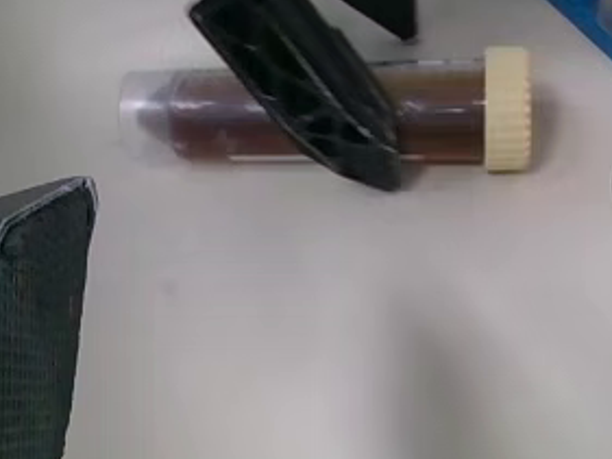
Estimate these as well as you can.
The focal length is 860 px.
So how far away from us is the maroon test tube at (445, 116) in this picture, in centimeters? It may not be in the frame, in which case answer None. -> 24.1 cm
